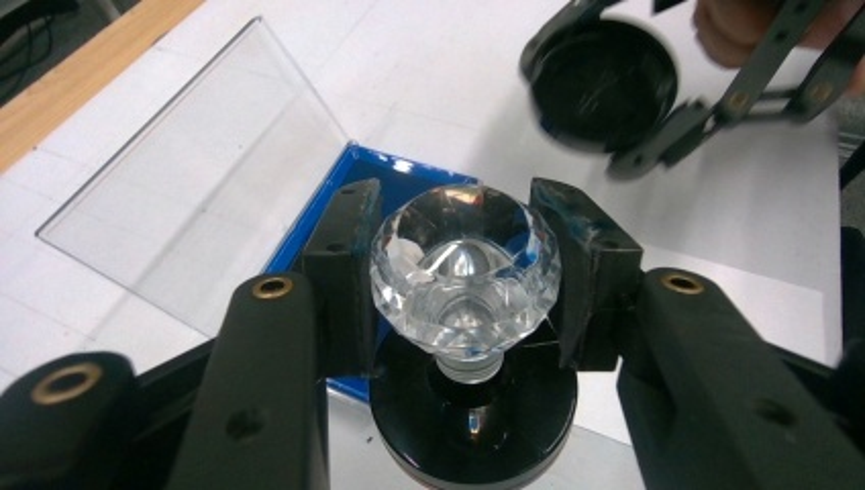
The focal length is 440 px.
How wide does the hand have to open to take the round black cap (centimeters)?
roughly 5.3 cm
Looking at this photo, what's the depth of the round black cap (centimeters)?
roughly 16.6 cm
